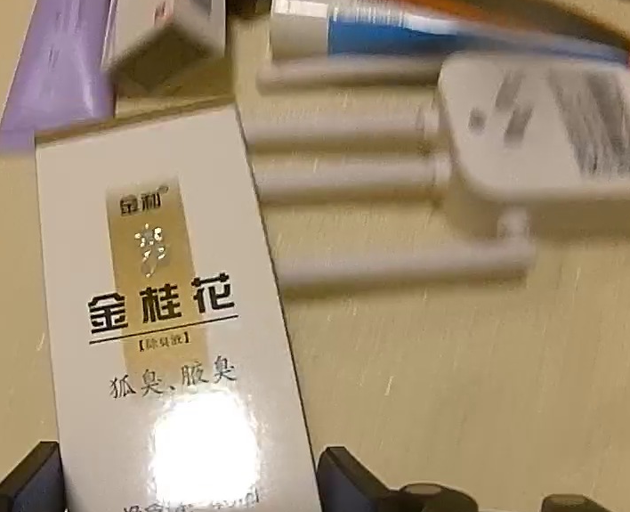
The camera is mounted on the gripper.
Prompt: ok so the spot at 292,475 and the spot at 182,100, which one is further away from the camera in this shot
Response: It's the spot at 182,100.

Prompt: How far is it from the glossy white carton near 177,346 over to the spot at 182,100, in m?
Response: Straight line: 0.129 metres.

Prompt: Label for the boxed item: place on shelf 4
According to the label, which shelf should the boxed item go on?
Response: Shelf 4

Prompt: Estimate the real-world distance between the spot at 271,121 and the spot at 575,296. Use m.
Response: It comes to 0.127 metres.

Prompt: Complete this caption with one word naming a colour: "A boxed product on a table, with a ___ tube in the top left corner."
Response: Purple

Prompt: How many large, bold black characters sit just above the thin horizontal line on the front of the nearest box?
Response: There are three large, bold characters above the line.

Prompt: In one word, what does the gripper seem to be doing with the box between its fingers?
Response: Grasping

Prompt: what depth is the glossy white carton near 177,346 at
Use m.
Response: Close to 0.148 metres.

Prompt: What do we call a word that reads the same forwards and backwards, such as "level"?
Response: A word that reads the same both ways is called a palindrome.

